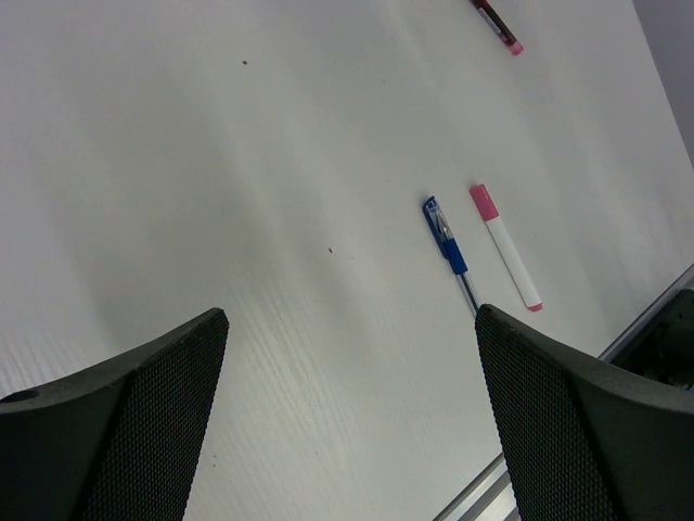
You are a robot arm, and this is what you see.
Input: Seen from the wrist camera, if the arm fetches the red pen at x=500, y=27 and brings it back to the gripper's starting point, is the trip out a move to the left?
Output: no
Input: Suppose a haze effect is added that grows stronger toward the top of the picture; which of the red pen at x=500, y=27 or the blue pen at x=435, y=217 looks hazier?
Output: the red pen
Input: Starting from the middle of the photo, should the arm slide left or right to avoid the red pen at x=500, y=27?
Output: left
